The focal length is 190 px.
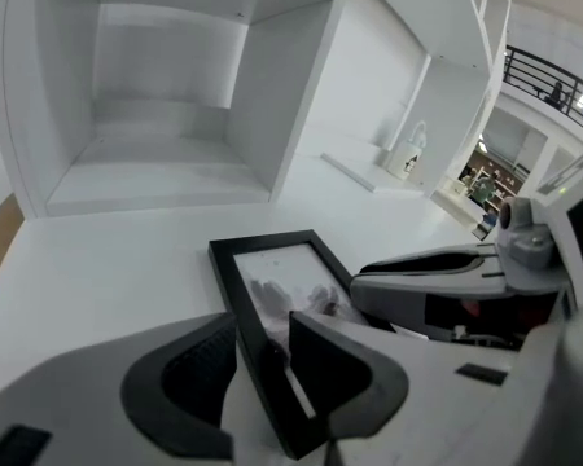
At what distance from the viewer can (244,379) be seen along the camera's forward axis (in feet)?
0.320

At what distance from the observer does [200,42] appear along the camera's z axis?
23.0 centimetres

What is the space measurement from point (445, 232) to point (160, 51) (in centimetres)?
72.6

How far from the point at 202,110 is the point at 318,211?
28.5cm

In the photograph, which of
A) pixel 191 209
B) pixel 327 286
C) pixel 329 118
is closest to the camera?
pixel 327 286

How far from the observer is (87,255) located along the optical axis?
0.338 feet

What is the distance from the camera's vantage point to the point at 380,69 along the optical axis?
1.561 feet

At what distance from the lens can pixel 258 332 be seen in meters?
0.111

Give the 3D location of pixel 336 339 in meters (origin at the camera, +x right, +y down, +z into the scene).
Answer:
(0.020, 0.046, 0.080)

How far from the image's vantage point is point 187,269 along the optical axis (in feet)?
0.448

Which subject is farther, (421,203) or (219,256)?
(421,203)

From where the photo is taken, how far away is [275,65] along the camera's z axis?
198 mm

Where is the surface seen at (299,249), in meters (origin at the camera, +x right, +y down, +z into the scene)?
(0.008, 0.015, 0.184)

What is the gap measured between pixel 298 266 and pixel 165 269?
10.8cm

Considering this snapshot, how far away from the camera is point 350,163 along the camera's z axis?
0.552 meters

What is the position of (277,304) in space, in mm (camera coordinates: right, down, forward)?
(-9, 50, 132)

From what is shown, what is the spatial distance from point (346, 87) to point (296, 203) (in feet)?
1.446

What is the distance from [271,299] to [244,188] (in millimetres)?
147

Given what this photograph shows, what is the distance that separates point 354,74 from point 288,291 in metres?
0.602

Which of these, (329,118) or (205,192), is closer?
(205,192)

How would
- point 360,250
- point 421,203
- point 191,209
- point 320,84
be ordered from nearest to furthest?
point 191,209, point 360,250, point 320,84, point 421,203

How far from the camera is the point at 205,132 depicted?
0.331 metres
